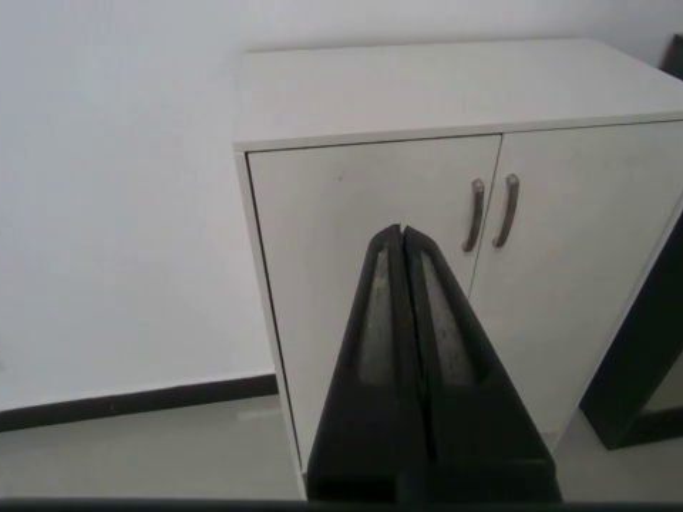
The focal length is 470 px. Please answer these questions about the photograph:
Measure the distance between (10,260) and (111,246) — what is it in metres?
0.171

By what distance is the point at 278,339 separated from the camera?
63.6 cm

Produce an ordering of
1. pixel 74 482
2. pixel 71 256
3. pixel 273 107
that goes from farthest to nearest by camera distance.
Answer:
pixel 74 482
pixel 71 256
pixel 273 107

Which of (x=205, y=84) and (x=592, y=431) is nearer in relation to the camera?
(x=205, y=84)

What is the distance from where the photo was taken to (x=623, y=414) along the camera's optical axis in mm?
996

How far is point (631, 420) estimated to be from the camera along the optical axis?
984 millimetres

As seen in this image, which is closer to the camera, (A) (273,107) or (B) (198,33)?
(A) (273,107)

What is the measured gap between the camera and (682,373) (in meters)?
0.888

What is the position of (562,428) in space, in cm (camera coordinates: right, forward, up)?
(45.9, 93.2, -35.9)

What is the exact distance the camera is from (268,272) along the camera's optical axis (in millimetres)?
555

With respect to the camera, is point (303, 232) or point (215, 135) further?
point (215, 135)

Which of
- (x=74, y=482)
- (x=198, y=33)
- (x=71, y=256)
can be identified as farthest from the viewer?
(x=74, y=482)

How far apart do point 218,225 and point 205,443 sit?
0.544 meters

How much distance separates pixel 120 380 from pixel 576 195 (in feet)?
3.291

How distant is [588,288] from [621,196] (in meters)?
0.167

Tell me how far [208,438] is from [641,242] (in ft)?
3.164

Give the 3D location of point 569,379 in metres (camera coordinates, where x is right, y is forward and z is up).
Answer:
(0.430, 0.847, -0.232)

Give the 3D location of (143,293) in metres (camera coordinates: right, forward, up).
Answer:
(-0.385, 0.922, -0.074)

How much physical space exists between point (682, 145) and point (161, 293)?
0.884 meters

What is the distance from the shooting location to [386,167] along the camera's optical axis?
1.620ft

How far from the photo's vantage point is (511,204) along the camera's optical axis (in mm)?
545

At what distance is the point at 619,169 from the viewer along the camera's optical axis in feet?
1.803

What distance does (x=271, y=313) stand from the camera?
1.949 ft
